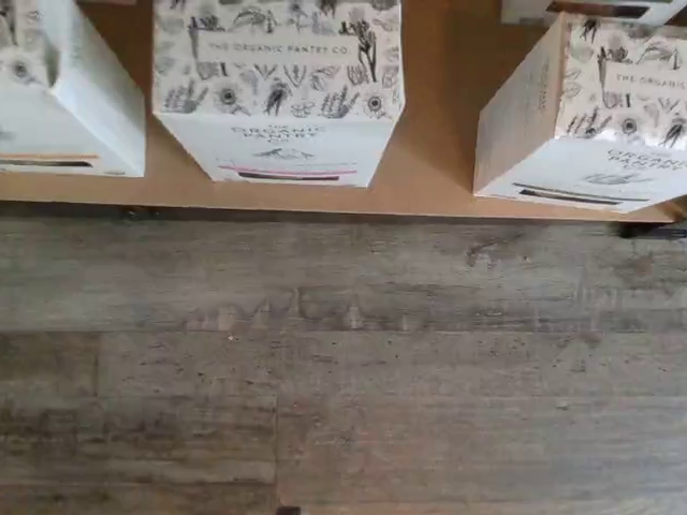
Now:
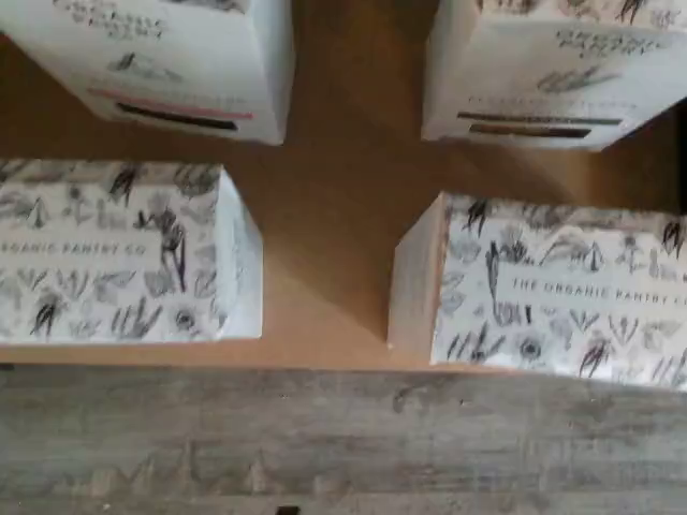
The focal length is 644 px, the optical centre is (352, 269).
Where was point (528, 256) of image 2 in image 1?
[628, 58]
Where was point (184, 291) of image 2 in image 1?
[374, 81]
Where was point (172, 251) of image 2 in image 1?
[366, 51]
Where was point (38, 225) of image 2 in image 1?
[269, 31]
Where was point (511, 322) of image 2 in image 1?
[615, 106]
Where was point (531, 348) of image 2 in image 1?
[630, 125]
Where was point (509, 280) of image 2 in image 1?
[614, 75]
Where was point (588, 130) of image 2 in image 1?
[646, 7]
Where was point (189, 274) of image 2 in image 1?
[378, 69]
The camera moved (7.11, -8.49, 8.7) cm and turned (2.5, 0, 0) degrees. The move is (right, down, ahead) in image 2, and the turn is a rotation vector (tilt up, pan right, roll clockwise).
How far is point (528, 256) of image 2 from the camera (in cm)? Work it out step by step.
Match in image 1: (628, 58)
Lens distortion: small
Without the rotation = (628, 58) rotated by (-2.5, 0, 0) degrees = (624, 89)
Parallax in y = 89 - 256 = -167 px
Pixels from centre = 89 - 269 = -180 px
Depth = (focal length · move down - pixels from centre · move ahead) / parallax = (644 · (-8.49) - (-180) · 8.7) / (-167) = (-5467.56 - (-1566)) / (-167) = -3901.56 / (-167) = 23.4 cm
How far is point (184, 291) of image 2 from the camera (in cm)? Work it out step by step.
Match in image 1: (374, 81)
Lens distortion: small
Without the rotation = (374, 81) rotated by (-2.5, 0, 0) degrees = (374, 111)
Parallax in x = 374 - 184 = 190 px
Pixels from centre = 374 - 352 = 22 px
Depth = (focal length · move right - pixels from centre · move ahead) / parallax = (644 · 7.11 - 22 · 8.7) / 190 = (4578.84 - 191.4) / 190 = 4387.44 / 190 = 23.1 cm
